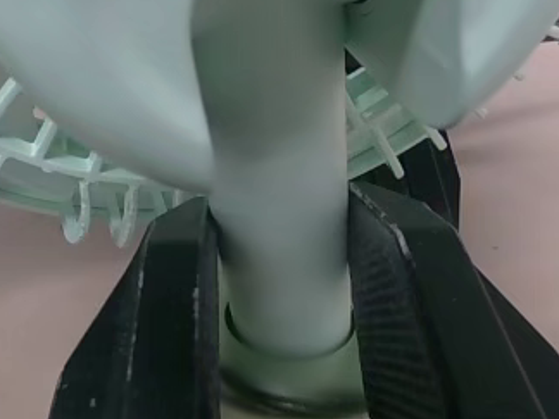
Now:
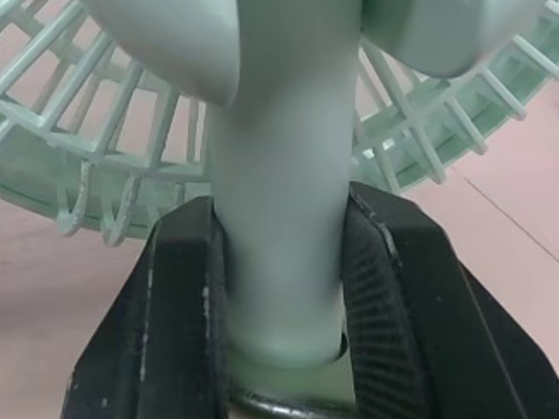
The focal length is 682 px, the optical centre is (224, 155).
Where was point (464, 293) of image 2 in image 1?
on the gripper
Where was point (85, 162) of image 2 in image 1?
moved
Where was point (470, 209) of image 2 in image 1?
out of view
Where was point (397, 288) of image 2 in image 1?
on the gripper
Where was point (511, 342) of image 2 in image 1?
on the gripper
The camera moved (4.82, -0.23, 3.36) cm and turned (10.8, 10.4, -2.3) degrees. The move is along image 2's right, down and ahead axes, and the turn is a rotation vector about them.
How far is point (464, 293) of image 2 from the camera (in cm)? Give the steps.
Same point in image 1: it moves with the camera, so can't triangulate
Depth ≈ 6.7 cm
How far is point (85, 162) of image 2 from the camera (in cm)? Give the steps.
Same point in image 1: it moved, so can't triangulate
Depth ≈ 10.3 cm
